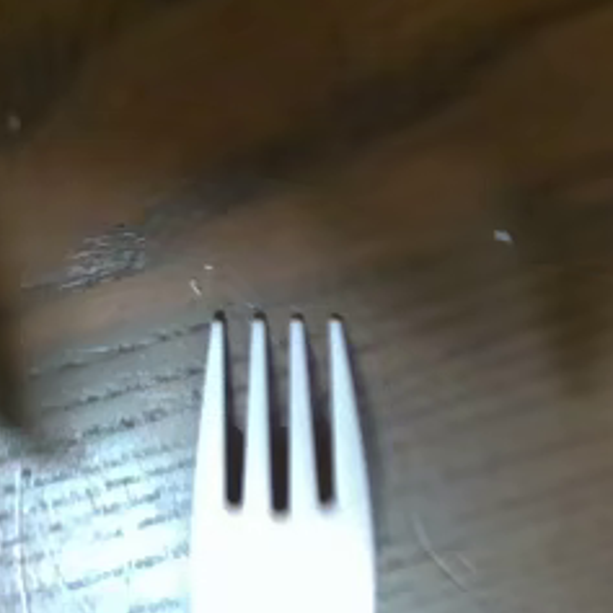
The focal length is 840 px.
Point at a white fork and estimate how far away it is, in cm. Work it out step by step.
Position in the image: (278, 562)
Edges: (192, 588), (373, 588)
Span in pixels = 373 - 192 = 181 px
Real span: about 2.6 cm
Distance = focal length * real span / span in pixels = 840 * 2.6 / 181 = 12.1 cm
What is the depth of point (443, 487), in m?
0.122
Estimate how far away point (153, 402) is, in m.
0.115
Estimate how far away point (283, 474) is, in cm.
11.6
